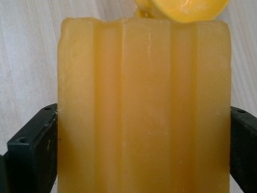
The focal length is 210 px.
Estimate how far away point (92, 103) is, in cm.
7.8
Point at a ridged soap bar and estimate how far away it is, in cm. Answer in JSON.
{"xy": [145, 118], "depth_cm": 7.6}
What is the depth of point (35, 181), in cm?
6.6
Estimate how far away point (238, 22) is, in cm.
19.7
